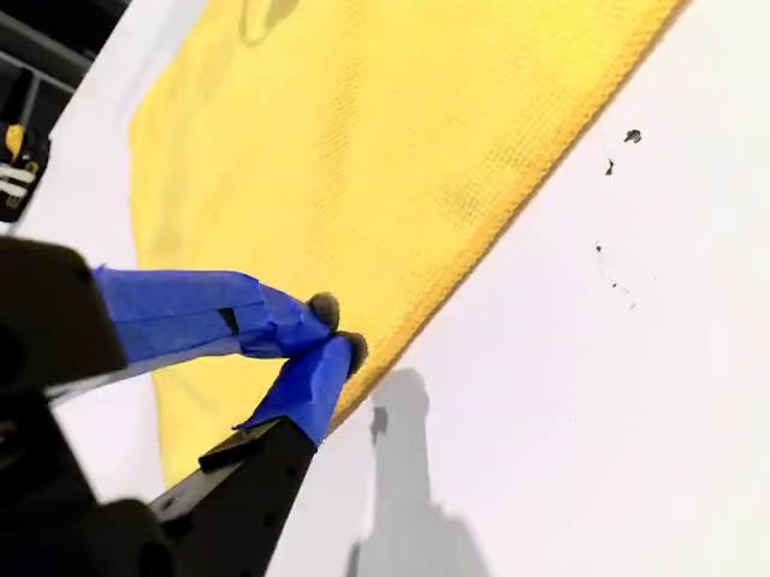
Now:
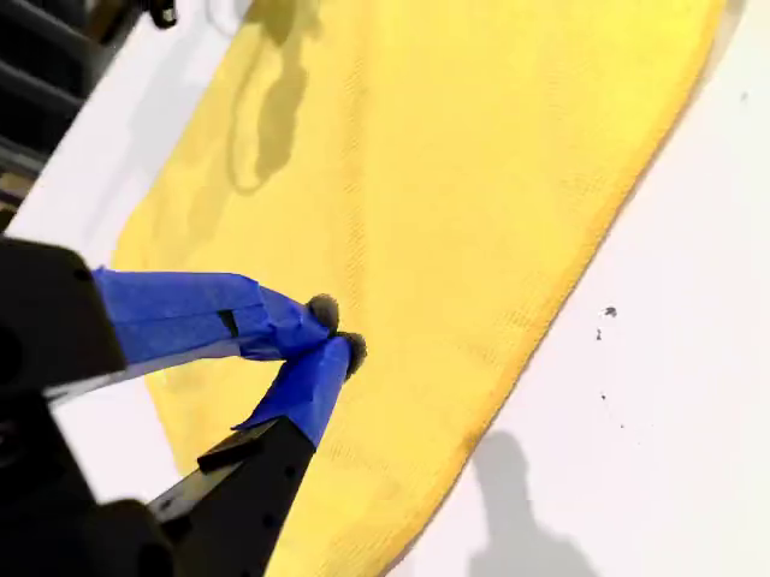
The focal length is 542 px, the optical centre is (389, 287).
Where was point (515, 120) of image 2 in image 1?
out of view
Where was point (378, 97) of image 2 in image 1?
out of view
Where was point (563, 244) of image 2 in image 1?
[587, 56]
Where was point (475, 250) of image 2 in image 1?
[476, 79]
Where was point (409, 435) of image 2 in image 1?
[361, 303]
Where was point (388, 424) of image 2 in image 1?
[340, 291]
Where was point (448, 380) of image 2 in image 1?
[415, 238]
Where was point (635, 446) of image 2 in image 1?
[634, 315]
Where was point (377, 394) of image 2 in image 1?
[335, 257]
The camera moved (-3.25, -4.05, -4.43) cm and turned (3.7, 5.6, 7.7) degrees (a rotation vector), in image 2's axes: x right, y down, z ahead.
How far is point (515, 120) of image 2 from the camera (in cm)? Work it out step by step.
Same point in image 1: out of view, so can't triangulate
Estimated depth ≈ 21.8 cm
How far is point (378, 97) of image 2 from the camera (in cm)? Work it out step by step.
Same point in image 1: out of view, so can't triangulate
Estimated depth ≈ 27.4 cm
